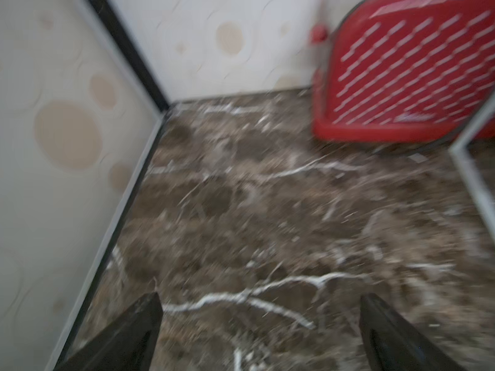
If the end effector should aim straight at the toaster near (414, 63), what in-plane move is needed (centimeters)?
18.2 centimeters to the right and 9.7 centimeters up in the gripper's frame.

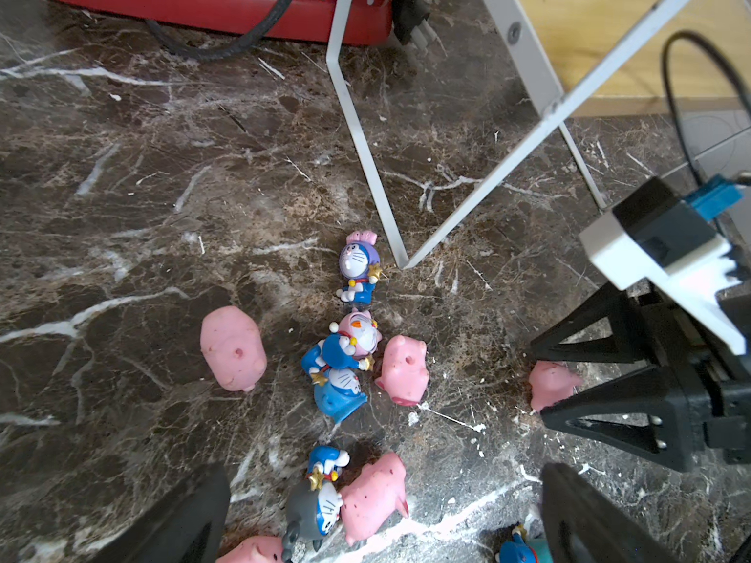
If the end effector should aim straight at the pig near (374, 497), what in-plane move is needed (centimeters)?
0.5 centimeters to the left and 9.2 centimeters down in the gripper's frame.

